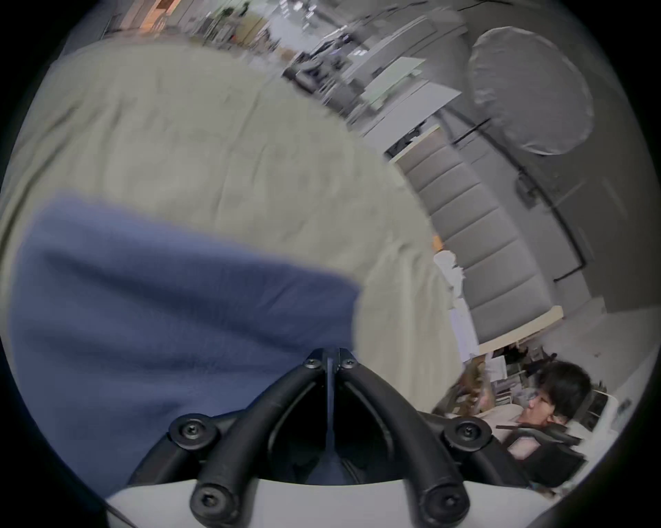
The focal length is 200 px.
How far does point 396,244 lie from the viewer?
1.332 ft

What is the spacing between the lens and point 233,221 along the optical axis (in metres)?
0.158

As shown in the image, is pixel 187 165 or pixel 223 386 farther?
pixel 187 165

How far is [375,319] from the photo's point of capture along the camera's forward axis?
238mm

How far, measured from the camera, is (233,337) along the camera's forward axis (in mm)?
121

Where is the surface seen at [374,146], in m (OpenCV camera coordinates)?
(0.683, -1.841, 2.653)

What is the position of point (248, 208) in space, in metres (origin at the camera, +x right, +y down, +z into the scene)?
(-0.081, -0.055, 0.175)

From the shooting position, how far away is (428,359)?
287 mm

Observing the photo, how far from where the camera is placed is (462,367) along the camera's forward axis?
385 millimetres

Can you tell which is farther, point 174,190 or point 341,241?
point 341,241

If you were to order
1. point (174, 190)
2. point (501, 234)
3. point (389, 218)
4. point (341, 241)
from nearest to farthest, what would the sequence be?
point (174, 190)
point (341, 241)
point (389, 218)
point (501, 234)

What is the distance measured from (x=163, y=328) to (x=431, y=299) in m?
0.475

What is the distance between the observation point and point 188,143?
0.487 ft

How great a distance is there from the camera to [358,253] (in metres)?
0.280

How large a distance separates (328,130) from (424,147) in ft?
2.446

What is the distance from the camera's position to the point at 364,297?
24.1 cm

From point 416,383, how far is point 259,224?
295 mm

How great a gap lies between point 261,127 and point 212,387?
35.3cm

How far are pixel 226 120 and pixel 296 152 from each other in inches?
5.18

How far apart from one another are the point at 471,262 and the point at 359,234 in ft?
2.167

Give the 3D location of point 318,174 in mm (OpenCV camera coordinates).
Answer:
(-21, -152, 309)

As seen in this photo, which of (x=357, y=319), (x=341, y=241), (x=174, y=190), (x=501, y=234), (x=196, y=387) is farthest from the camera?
(x=501, y=234)

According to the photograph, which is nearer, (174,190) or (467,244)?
(174,190)
